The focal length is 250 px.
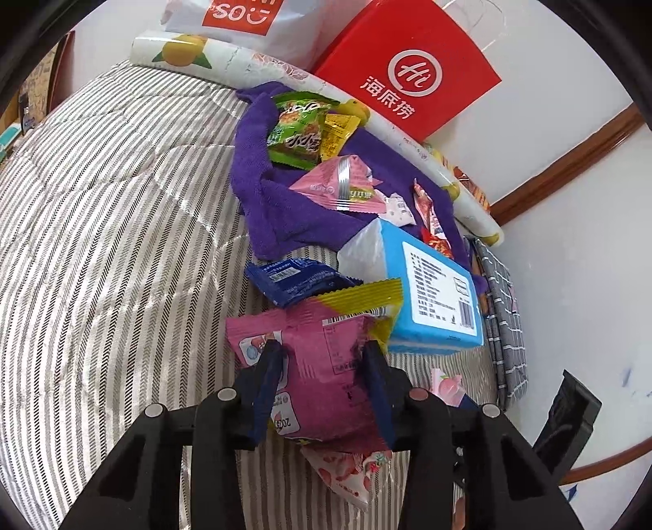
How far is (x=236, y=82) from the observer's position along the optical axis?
0.228 meters

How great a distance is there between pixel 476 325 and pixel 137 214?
0.308m

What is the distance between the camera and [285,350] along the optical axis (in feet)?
0.394

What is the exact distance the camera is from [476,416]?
63 millimetres

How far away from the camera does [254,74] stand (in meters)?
0.220

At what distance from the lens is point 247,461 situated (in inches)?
4.52

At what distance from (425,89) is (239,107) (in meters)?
0.277

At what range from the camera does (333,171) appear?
18.6cm

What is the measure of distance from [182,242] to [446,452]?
17.6cm

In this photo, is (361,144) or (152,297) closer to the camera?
(152,297)

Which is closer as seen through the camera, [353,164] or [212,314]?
[212,314]

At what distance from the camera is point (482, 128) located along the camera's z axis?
0.427 metres

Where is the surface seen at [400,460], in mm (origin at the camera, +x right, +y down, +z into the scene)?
(70, 158, 174)

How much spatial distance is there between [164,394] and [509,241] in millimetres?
898

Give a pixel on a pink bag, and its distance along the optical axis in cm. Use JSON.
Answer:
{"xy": [326, 351], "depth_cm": 11.8}

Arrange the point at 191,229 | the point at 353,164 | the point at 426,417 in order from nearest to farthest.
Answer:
the point at 426,417 < the point at 191,229 < the point at 353,164

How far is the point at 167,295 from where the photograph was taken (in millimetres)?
130

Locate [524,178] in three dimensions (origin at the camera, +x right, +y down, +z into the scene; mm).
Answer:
(636, -329, 539)

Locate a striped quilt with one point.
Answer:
(101, 244)
